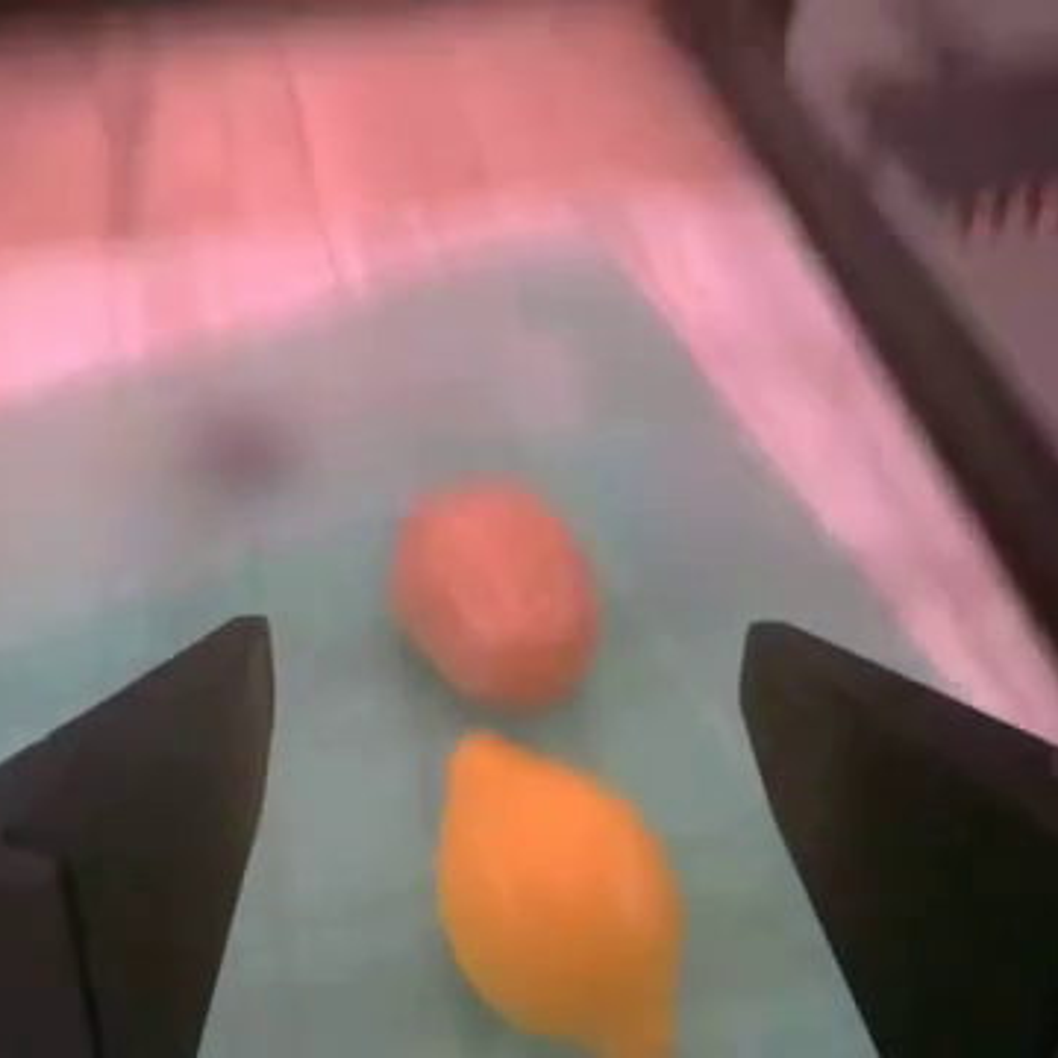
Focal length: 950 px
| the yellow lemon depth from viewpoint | 16.6 centimeters |
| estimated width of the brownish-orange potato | 4.7 centimeters |
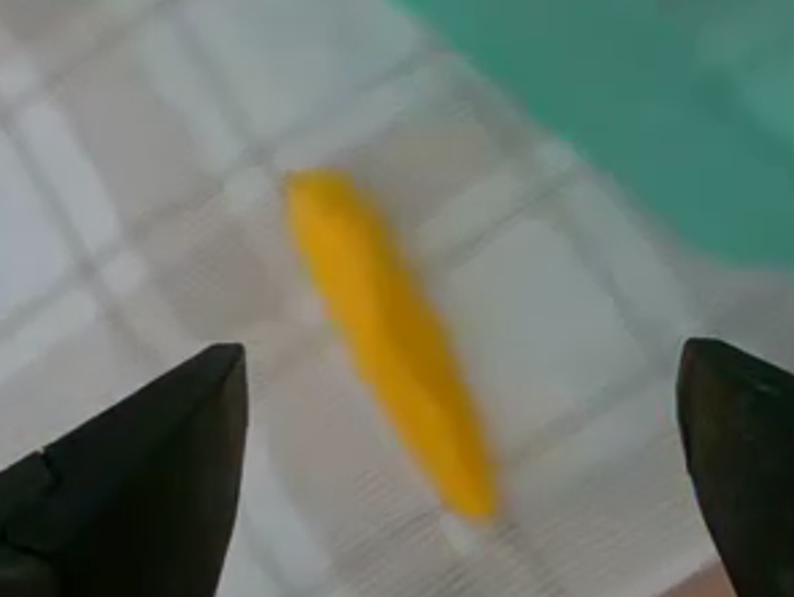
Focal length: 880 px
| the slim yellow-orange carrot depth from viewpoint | 14.8 centimeters |
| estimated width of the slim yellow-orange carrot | 1.7 centimeters |
